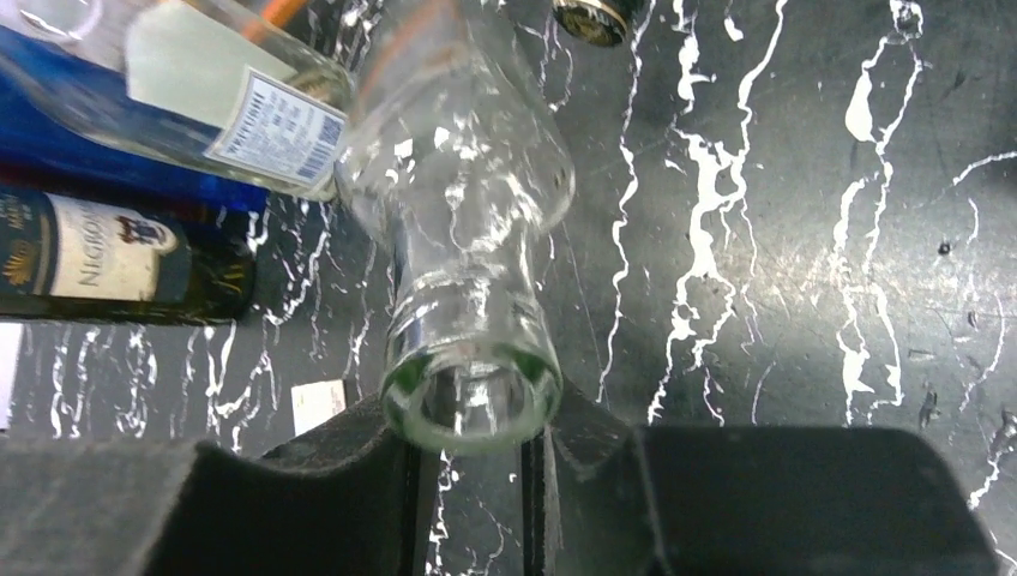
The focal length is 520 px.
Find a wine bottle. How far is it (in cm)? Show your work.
Location: (103, 263)
Edges: (123, 321), (128, 208)
Apparent size = √((128 − 123)² + (321 − 208)²) = 113 px
Actual size ≈ 6.8 cm
Depth = focal length × actual size / apparent size = 520 × 6.8 / 113 = 31.3 cm
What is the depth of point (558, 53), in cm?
26.8
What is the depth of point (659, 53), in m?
0.242
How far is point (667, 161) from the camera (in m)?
0.235
